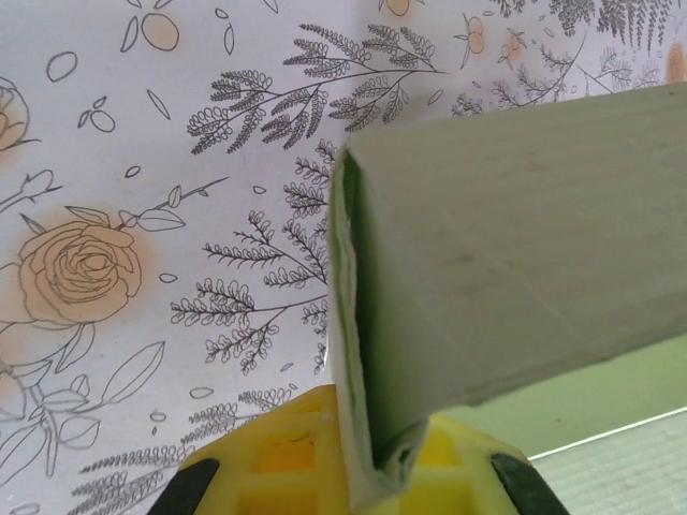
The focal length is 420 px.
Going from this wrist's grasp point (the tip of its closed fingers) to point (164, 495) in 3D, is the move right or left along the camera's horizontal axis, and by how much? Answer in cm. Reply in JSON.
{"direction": "left", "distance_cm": 2.6}

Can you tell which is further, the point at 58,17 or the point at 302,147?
the point at 302,147

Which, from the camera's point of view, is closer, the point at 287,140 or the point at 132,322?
the point at 132,322

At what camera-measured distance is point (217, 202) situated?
0.123 m

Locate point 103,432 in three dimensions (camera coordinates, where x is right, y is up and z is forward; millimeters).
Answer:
(-66, -47, 111)

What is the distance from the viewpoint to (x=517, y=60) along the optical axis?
0.668 ft

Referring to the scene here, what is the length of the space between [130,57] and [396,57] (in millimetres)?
94

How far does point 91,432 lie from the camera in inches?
4.32

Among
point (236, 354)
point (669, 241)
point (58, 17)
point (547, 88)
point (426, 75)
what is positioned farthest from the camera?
point (547, 88)

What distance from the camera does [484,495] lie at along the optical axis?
5.4 centimetres

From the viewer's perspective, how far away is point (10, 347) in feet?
0.319

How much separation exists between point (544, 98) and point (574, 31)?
4.8 cm

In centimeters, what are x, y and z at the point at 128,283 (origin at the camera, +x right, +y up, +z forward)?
(-5.9, -0.7, 11.1)

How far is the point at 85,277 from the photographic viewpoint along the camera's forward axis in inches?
4.13

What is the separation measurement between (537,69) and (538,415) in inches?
6.83

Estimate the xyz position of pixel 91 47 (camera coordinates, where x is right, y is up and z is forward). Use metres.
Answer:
(-0.062, 0.051, 0.100)

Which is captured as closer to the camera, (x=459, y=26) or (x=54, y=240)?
(x=54, y=240)

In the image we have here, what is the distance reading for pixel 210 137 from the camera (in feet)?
0.393

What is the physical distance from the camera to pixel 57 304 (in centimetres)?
10.2

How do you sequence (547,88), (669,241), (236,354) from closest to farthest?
1. (669,241)
2. (236,354)
3. (547,88)

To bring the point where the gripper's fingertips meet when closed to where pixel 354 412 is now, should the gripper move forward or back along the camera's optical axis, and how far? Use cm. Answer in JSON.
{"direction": "back", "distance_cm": 3.4}

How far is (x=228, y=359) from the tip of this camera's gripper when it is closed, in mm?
54

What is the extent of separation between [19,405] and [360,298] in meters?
0.093

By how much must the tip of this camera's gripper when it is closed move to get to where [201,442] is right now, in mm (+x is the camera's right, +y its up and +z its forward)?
(-47, -23, 35)

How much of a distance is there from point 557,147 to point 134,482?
134 millimetres

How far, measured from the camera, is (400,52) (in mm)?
159
